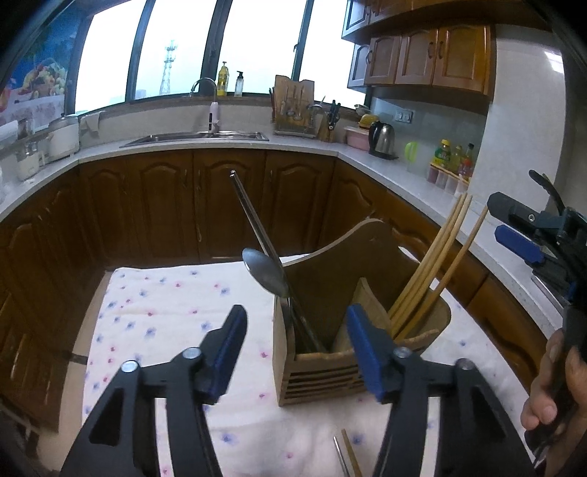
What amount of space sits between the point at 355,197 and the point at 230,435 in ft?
3.381

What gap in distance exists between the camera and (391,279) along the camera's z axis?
0.215 m

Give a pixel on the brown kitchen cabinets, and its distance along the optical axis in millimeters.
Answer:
(165, 206), 1044 millimeters

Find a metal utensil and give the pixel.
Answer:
[339,454]

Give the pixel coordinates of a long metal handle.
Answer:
(250, 213)

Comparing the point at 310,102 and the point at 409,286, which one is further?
the point at 310,102

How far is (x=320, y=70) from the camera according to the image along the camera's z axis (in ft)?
4.464

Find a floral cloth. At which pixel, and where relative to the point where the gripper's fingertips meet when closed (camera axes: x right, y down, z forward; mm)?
(165, 312), offset (-194, 56, 161)

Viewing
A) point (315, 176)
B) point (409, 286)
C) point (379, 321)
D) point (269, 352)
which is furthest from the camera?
point (315, 176)

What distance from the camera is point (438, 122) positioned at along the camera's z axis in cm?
109.1

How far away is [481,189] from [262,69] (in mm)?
1570

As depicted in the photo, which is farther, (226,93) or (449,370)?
(226,93)

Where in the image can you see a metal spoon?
[266, 273]

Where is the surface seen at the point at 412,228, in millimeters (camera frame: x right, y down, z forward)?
(409, -82, 728)

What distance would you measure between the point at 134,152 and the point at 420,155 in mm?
1540

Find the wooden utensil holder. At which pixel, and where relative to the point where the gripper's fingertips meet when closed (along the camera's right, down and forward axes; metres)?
(380,309), offset (0.067, 0.011, 0.037)

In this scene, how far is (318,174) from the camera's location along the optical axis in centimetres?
115.9

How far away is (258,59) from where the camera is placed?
3.909 feet

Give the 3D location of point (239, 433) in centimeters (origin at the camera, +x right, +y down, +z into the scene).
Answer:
(-6.0, 19.2, 17.8)

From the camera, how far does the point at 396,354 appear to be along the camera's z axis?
75 millimetres

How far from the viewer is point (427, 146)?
119.9cm

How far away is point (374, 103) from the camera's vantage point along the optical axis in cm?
163.5

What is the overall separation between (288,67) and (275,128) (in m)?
0.557
